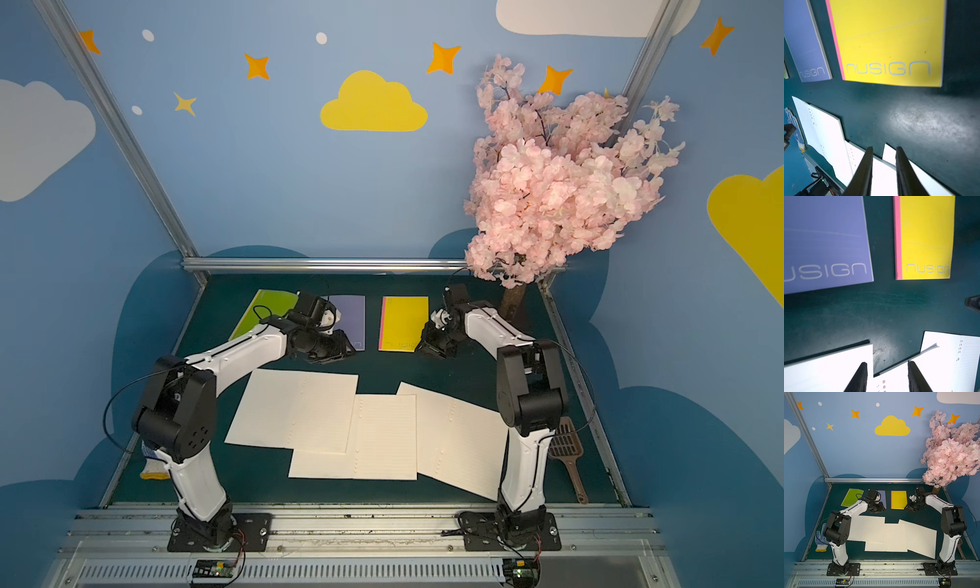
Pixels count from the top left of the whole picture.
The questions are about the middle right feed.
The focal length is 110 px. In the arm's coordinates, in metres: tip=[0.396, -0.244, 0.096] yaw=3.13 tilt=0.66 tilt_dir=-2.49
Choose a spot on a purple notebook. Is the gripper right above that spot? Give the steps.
Purple notebook: pixel (797, 240)
Where the gripper would land: (858, 329)
Gap right in the picture ≈ -0.063 m
Gap up in the picture ≈ 0.102 m
Picture right, in the arm's axes = (cos(yaw), sin(yaw)) = (cos(3.13), sin(3.13)) = (-1.000, 0.012)
Picture up, in the arm's axes = (-sin(yaw), cos(yaw)) = (-0.012, -1.000)
Move = gap right × picture right + gap up × picture up = -0.063 × (-1.000, 0.012) + 0.102 × (-0.012, -1.000) = (0.062, -0.103) m
Goal = tip + move = (0.396, -0.244) + (0.062, -0.103) = (0.458, -0.347) m
Distance to move = √(0.062² + (-0.103)²) = 0.120 m
Lined up (within 0.02 m)? 0.120 ≥ 0.02, so no
